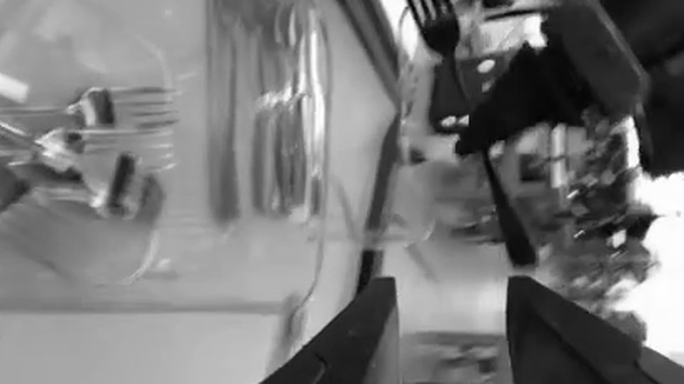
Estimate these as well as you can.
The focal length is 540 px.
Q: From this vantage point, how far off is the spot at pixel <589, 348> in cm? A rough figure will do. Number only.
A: 7
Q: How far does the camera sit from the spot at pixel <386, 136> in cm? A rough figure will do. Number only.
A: 65
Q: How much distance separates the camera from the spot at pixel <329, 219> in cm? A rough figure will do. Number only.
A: 52
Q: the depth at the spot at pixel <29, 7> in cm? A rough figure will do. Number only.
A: 27
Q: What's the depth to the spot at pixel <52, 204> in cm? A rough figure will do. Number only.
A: 27
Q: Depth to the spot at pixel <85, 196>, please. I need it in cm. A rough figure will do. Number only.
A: 29
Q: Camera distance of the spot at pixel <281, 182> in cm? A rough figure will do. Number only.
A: 45
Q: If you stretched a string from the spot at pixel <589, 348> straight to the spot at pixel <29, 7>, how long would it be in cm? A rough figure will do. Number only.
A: 29
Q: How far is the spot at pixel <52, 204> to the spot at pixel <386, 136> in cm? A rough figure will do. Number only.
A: 43
